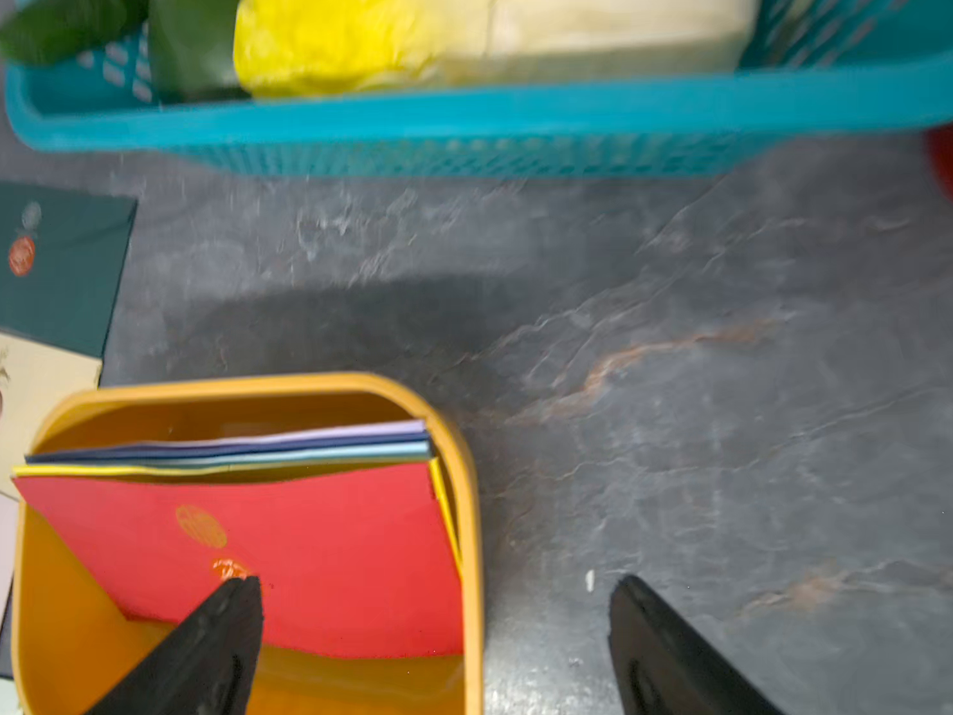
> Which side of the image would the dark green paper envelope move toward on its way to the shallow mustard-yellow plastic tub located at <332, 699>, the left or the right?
right
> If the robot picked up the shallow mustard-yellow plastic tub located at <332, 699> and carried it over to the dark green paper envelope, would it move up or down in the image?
up
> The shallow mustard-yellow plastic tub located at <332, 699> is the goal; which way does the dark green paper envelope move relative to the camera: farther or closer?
closer
